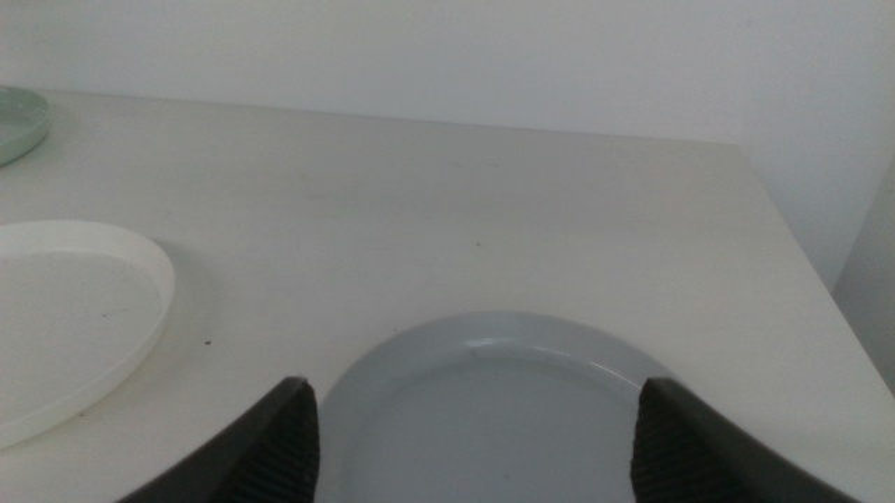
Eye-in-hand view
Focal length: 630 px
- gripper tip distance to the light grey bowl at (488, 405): 19.5 cm
